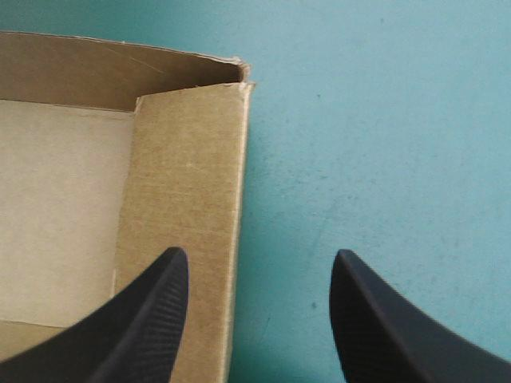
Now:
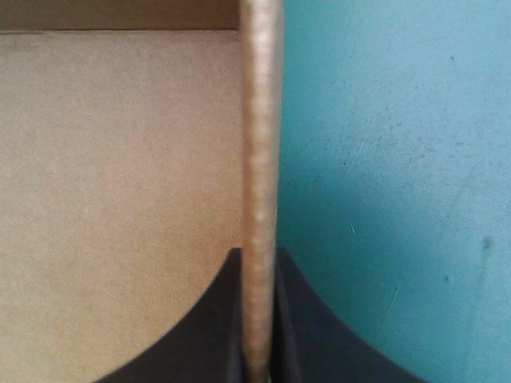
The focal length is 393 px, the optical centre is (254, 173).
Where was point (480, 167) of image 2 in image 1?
[340, 199]
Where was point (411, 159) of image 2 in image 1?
[283, 190]
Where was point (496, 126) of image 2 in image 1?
[353, 162]
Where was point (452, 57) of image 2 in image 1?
[319, 95]
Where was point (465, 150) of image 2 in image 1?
[329, 183]
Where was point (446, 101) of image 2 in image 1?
[313, 136]
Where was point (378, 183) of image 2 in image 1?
[252, 213]
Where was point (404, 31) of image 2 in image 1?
[277, 63]
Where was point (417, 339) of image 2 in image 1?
[286, 366]
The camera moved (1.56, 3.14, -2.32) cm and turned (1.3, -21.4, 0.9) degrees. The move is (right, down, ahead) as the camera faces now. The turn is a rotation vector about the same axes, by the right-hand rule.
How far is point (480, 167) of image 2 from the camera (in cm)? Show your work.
Match in image 1: (340, 199)
Lens distortion: small
With the camera's turn undone = (340, 199) rotated by (-1.3, 21.4, -0.9) degrees = (517, 211)
Shift in y = 211 − 167 = 44 px
Pixels from centre = 211 − 173 = 38 px
Depth = (focal length × move down − pixels from centre × move ahead) ÷ shift = (393 × 3.14 − 38 × (-2.32)) ÷ 44 = (1234.02 − (-88.16)) ÷ 44 = 1322.18 ÷ 44 = 30.0 cm
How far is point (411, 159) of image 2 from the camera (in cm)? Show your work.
Match in image 1: (283, 190)
Lens distortion: small
With the camera's turn undone = (283, 190) rotated by (-1.3, 21.4, -0.9) degrees = (443, 200)
Shift in y = 200 − 159 = 41 px
Pixels from centre = 200 − 173 = 27 px
Depth = (focal length × move down − pixels from centre × move ahead) ÷ shift = (393 × 3.14 − 27 × (-2.32)) ÷ 41 = (1234.02 − (-62.64)) ÷ 41 = 1296.66 ÷ 41 = 31.6 cm
